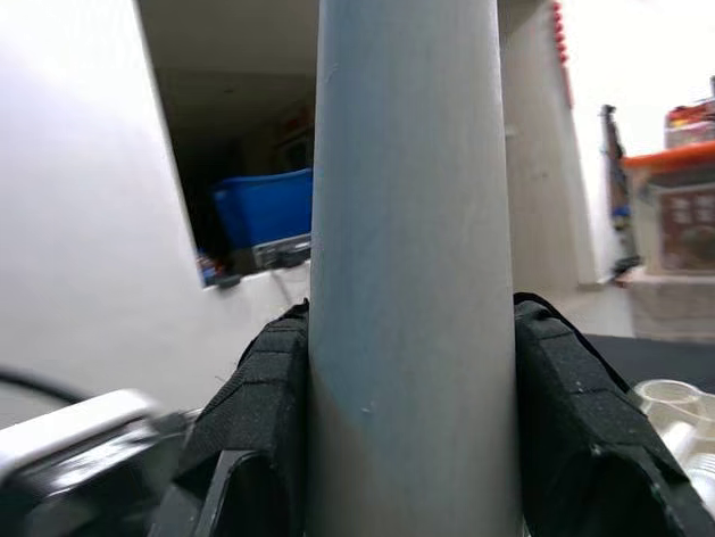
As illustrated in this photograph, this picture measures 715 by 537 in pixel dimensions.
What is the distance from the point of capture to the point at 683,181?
909 mm

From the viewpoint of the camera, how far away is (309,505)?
74mm

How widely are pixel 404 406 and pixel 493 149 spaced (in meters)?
0.042

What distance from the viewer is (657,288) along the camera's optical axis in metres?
0.961

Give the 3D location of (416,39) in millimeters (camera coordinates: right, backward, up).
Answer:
(9, -71, 35)

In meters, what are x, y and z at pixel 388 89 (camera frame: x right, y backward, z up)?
(0.005, -0.071, 0.028)

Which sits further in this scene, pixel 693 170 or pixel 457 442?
pixel 693 170

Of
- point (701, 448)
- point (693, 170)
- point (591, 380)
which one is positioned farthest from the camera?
point (693, 170)

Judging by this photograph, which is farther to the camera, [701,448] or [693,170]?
[693,170]

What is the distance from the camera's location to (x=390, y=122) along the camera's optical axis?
7.1 cm

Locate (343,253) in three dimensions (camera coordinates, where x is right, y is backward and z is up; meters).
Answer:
(-0.002, -0.073, 0.002)

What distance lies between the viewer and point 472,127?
0.071m

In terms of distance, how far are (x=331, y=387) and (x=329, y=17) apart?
0.062m

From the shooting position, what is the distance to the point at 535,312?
0.265 ft

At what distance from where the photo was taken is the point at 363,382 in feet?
0.228

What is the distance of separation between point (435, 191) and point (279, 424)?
40 millimetres

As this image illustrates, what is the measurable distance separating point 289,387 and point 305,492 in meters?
0.017

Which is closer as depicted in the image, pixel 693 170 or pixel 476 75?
pixel 476 75

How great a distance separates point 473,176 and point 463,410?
0.035m

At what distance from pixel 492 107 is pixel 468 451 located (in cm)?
5.4

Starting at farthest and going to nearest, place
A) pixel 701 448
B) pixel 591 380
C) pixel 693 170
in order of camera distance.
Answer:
pixel 693 170 > pixel 701 448 > pixel 591 380

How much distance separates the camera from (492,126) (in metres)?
0.074

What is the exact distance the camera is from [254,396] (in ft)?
0.218
